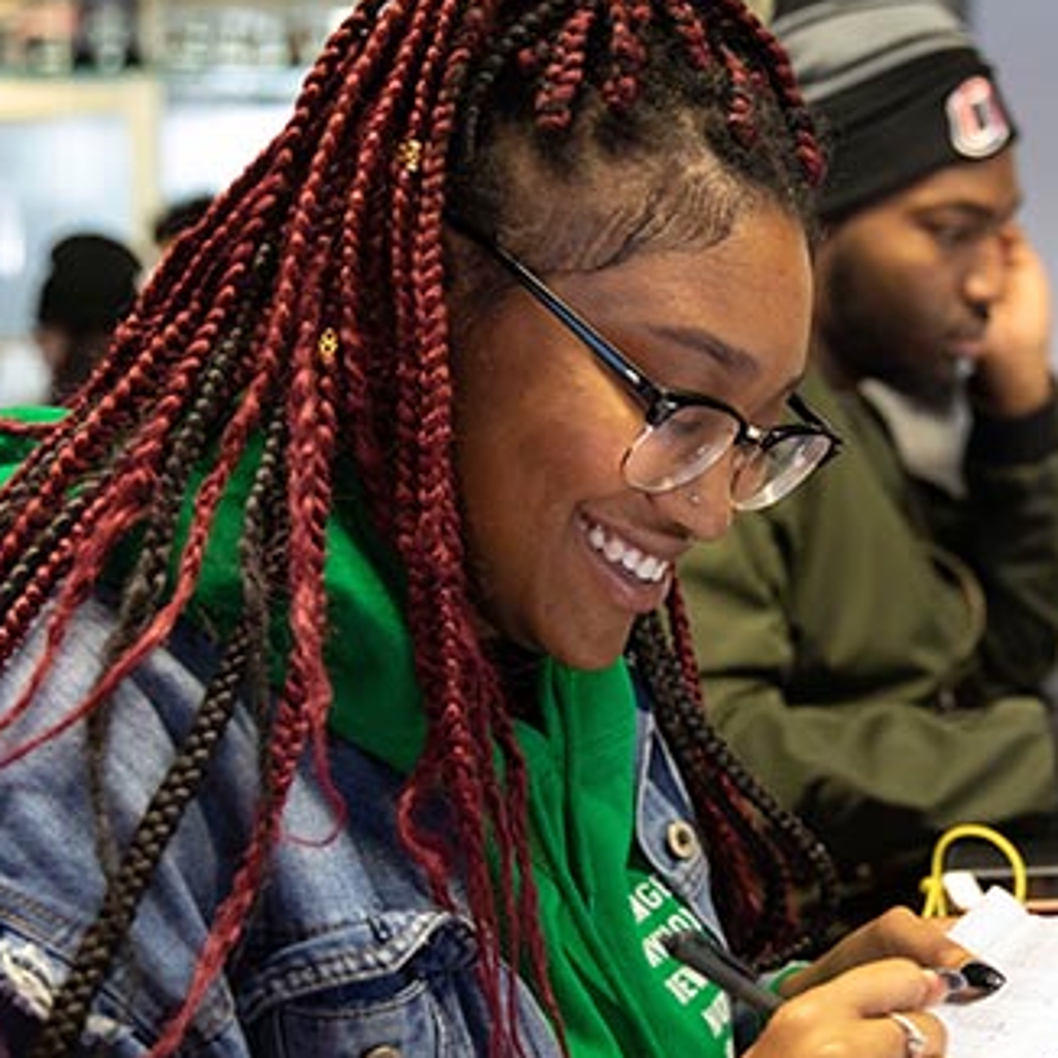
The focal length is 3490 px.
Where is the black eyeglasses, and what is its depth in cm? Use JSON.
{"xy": [689, 420], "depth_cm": 119.6}
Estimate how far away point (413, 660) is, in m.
1.164
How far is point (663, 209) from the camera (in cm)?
119.4
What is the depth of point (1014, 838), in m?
1.723
